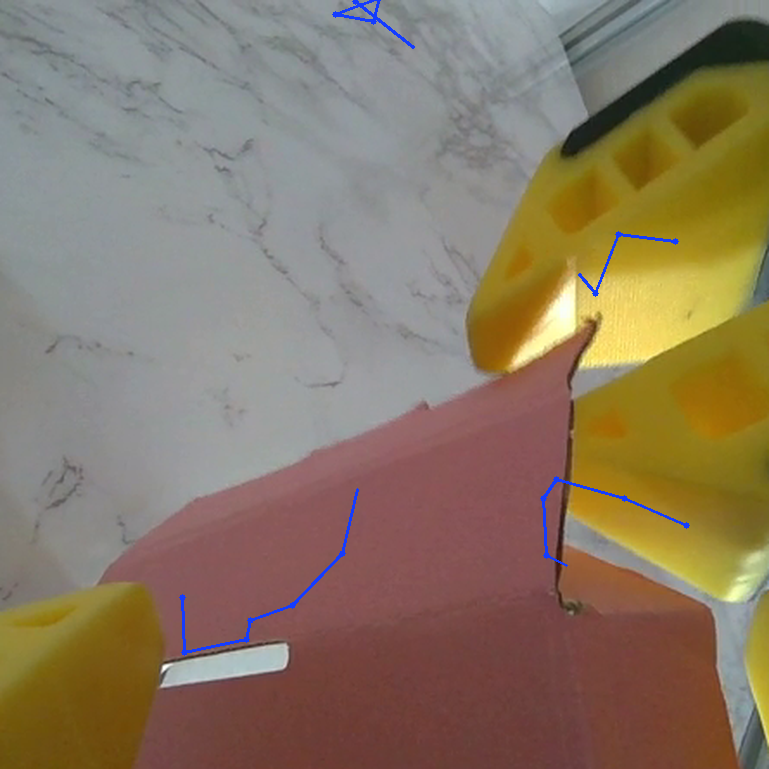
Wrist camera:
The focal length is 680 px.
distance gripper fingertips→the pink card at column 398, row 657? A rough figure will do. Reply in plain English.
About 11 millimetres straight-line.

